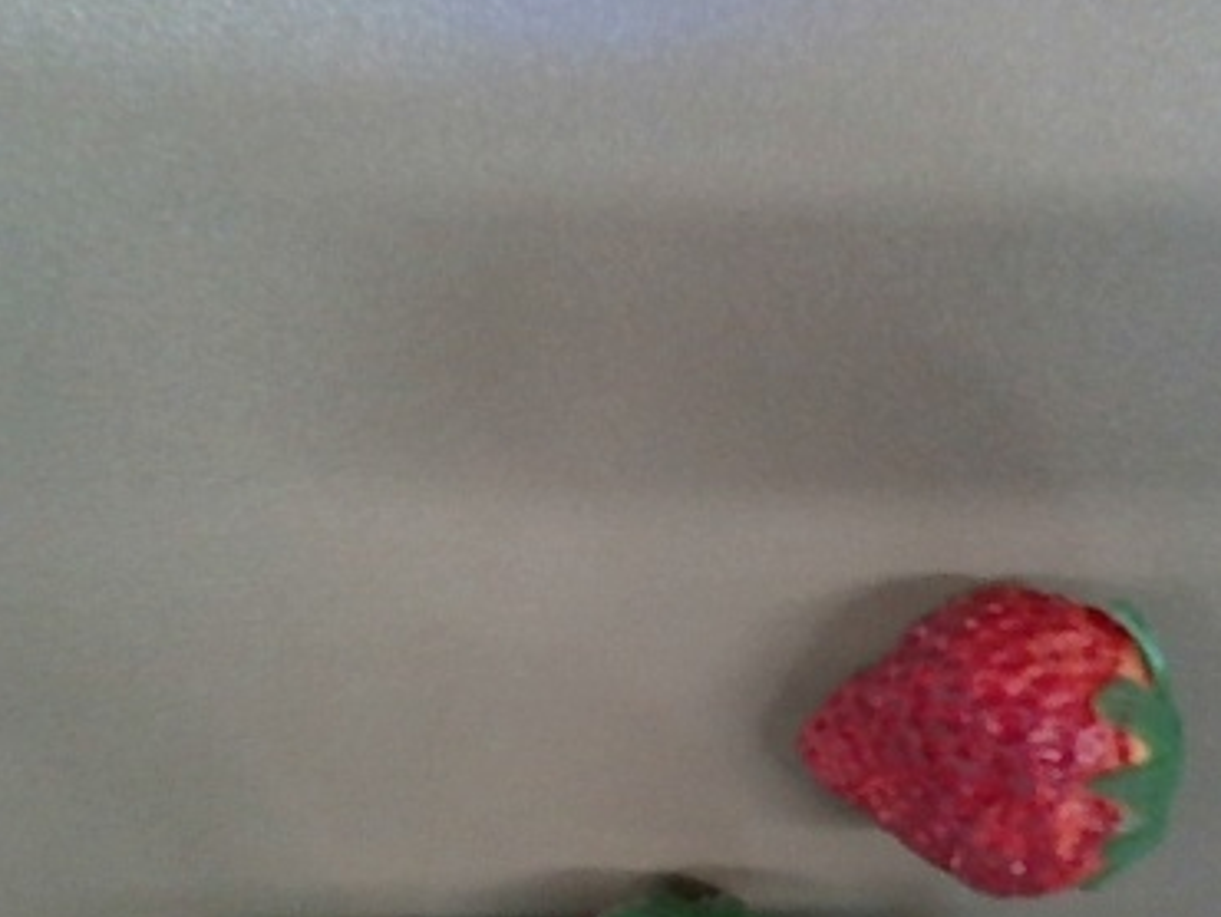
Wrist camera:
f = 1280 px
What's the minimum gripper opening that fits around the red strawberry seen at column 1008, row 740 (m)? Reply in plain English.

About 0.032 m across.

